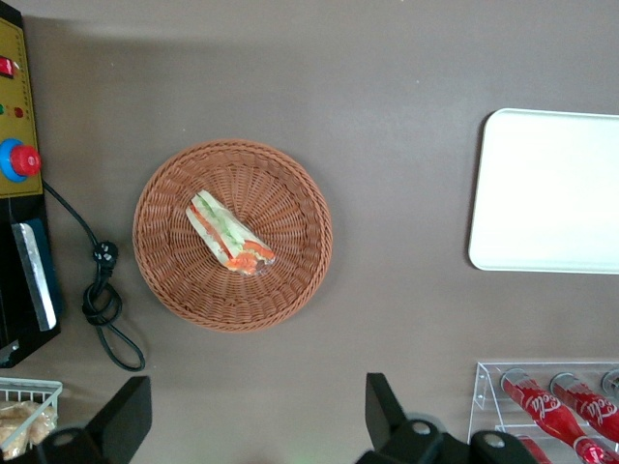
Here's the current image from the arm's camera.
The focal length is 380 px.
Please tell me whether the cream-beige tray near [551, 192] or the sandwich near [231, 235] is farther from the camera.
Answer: The farther one is the cream-beige tray.
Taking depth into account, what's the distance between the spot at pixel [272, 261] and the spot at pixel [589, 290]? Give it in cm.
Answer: Around 56.9 cm.
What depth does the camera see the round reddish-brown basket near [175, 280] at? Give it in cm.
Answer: About 58.7 cm.
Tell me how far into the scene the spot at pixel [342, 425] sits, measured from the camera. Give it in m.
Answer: 0.679 m or so.
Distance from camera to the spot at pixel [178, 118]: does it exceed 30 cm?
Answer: yes
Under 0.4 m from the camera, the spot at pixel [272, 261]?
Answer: no
